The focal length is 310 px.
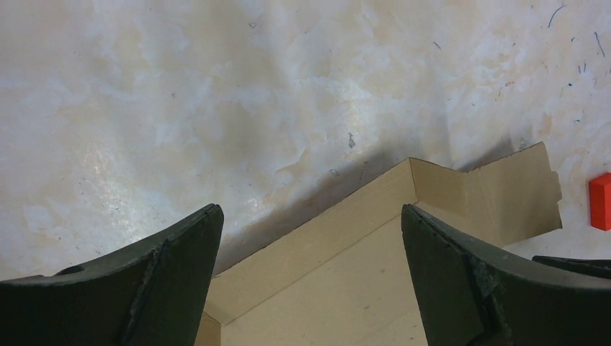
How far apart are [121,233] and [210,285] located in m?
0.067

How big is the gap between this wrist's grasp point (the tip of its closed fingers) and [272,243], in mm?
83

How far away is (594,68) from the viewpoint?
0.258 metres

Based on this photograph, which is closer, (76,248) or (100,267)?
(100,267)

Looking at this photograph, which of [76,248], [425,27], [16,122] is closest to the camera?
[16,122]

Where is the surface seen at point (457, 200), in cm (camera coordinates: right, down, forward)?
(11.3, 2.1, 23.8)

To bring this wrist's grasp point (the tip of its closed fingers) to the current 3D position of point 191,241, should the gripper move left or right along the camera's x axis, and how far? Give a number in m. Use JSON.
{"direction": "left", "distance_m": 0.043}

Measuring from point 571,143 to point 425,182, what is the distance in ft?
0.496

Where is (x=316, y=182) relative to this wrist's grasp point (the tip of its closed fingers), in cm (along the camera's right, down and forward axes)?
(0.4, -1.2, 7.2)

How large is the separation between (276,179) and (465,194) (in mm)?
145

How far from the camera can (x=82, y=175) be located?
0.602ft

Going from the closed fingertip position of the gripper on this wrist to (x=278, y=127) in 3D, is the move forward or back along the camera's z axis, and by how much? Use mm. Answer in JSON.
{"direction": "forward", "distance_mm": 56}

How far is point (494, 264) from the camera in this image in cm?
7.8

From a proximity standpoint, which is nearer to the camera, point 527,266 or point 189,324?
point 527,266

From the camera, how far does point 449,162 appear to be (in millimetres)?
245

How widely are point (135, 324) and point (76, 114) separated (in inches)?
5.92

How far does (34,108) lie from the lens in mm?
170

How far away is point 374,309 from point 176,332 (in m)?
0.200

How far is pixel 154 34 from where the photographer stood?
175mm

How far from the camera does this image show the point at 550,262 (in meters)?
0.252

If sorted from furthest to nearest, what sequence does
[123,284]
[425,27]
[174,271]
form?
1. [425,27]
2. [174,271]
3. [123,284]

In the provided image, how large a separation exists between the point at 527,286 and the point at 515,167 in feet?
0.719

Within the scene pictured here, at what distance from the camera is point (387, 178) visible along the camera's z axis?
231 mm

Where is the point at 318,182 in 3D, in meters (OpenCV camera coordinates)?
(0.006, 0.007, 0.222)

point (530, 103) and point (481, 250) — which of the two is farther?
point (530, 103)

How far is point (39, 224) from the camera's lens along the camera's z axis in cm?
18.4

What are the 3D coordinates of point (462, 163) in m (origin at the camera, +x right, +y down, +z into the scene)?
(0.121, -0.008, 0.248)
